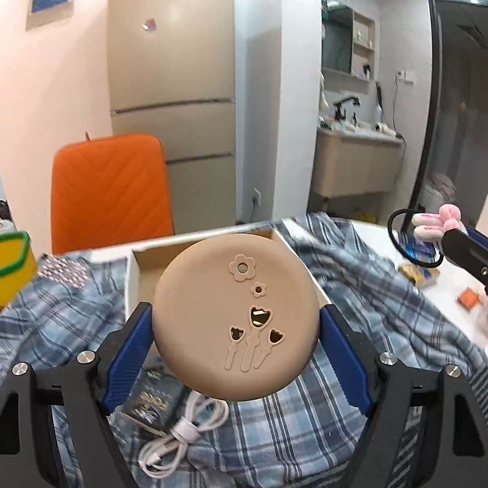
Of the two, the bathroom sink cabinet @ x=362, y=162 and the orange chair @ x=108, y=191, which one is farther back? Looking at the bathroom sink cabinet @ x=362, y=162 and the orange chair @ x=108, y=191, the one further back is the bathroom sink cabinet.
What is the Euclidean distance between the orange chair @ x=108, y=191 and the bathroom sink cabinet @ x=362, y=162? Between the orange chair @ x=108, y=191 and the bathroom sink cabinet @ x=362, y=162, the distance is 144.6 centimeters.
